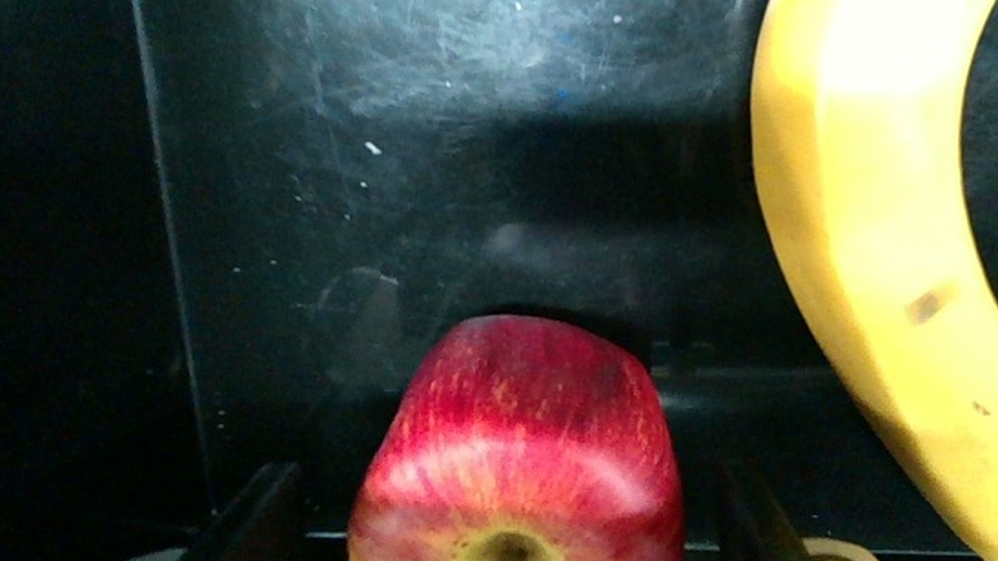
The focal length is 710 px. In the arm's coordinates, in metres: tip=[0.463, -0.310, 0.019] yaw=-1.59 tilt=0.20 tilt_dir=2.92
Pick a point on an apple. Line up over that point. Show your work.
Apple: pixel (516, 469)
Where the gripper would land: (515, 476)
Gap right in the image ≈ 0.005 m
Gap up in the image ≈ 0.027 m
Image right, in the arm's axes = (cos(yaw), sin(yaw)) = (cos(-1.59), sin(-1.59)) = (-0.019, -1.000)
Image up, in the arm's axes = (-sin(yaw), cos(yaw)) = (1.000, -0.019)
Move = gap right * image right + gap up * image up = 0.005 * (-0.019, -1.000) + 0.027 * (1.000, -0.019) = (0.027, -0.006) m
Target = tip + move = (0.463, -0.310) + (0.027, -0.006) = (0.490, -0.316) m
Distance to move = sqrt(0.027^2 + (-0.006)^2) = 0.028 m
Lined up before moving (within 0.02 m)? 0.028 >= 0.02, so no
